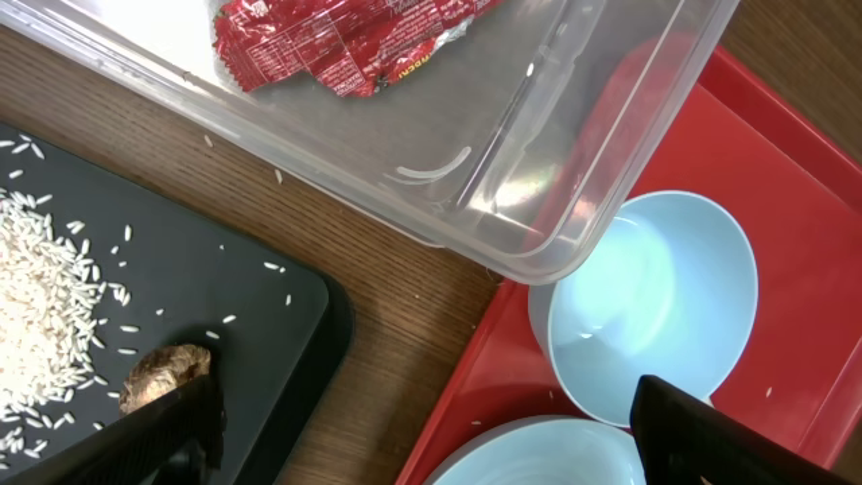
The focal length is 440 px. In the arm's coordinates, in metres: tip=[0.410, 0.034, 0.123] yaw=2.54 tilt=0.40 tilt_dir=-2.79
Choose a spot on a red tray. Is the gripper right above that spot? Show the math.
Red tray: at (744, 154)
Spot straight below the gripper: (367, 274)
Offset right in the picture ≈ 0.230 m
Offset up in the picture ≈ 0.068 m
Picture right, in the arm's axes = (cos(yaw), sin(yaw)) = (cos(2.54), sin(2.54)) = (-0.824, 0.566)
Picture up, in the arm's axes = (-sin(yaw), cos(yaw)) = (-0.566, -0.824)
Move = offset right · picture right + offset up · picture up = 0.230 · (-0.824, 0.566) + 0.068 · (-0.566, -0.824) = (-0.228, 0.074) m
Goal = tip + move = (0.410, 0.034) + (-0.228, 0.074) = (0.182, 0.108) m
Distance to move = √((-0.228)² + 0.074²) = 0.240 m
Lined up (within 0.02 m)? 0.240 ≥ 0.02, so no
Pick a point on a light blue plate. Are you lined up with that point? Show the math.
Light blue plate: at (546, 450)
Spot straight below the gripper: (367, 274)
Offset right in the picture ≈ 0.105 m
Offset up in the picture ≈ -0.110 m
Picture right, in the arm's axes = (cos(yaw), sin(yaw)) = (cos(2.54), sin(2.54)) = (-0.824, 0.566)
Picture up, in the arm's axes = (-sin(yaw), cos(yaw)) = (-0.566, -0.824)
Move = offset right · picture right + offset up · picture up = 0.105 · (-0.824, 0.566) + (-0.110) · (-0.566, -0.824) = (-0.024, 0.150) m
Goal = tip + move = (0.410, 0.034) + (-0.024, 0.150) = (0.386, 0.184) m
Distance to move = √((-0.024)² + 0.150²) = 0.152 m
Lined up (within 0.02 m)? 0.152 ≥ 0.02, so no
